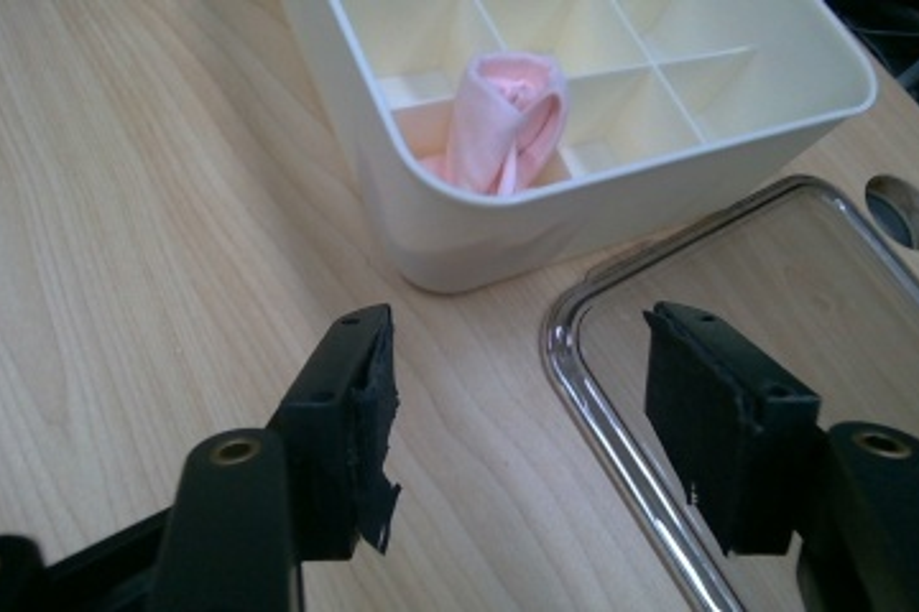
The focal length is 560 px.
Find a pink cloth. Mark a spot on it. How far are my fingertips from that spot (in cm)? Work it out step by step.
Where the fingertips would meet: pixel (520, 348), depth ≈ 11.2 cm
Pink cloth: pixel (509, 116), depth ≈ 17.2 cm
Ahead = object depth - fingertip depth = 17.2 - 11.2 = 6.0 cm
Right of the fingertips ≈ 0.2 cm
Down from the fingertips ≈ -6.8 cm
Total distance = √(ahead² + right² + down²) = √(6.0² + 0.2² + (-6.8)²) = 9.1 cm
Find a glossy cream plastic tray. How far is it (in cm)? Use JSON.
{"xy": [713, 82], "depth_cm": 26.2}
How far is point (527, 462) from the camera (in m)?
0.203
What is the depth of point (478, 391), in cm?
20.9
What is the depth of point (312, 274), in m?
0.211
